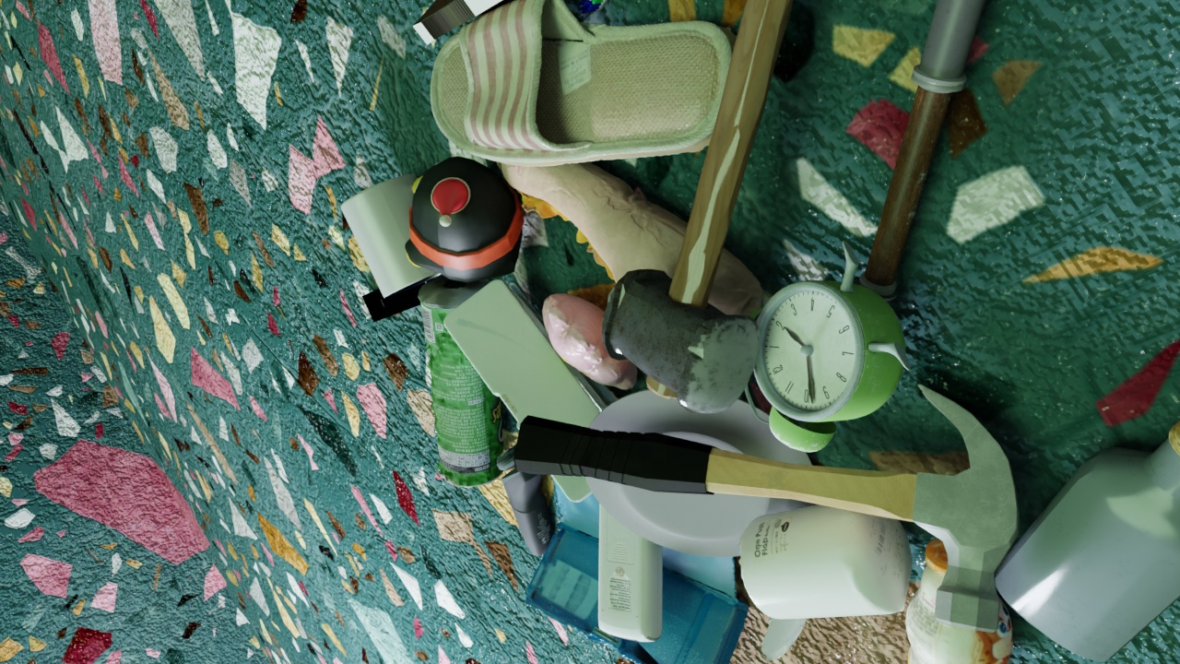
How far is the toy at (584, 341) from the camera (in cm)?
68.5
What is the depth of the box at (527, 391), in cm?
74.8
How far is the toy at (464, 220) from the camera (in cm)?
70.5
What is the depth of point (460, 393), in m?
0.81
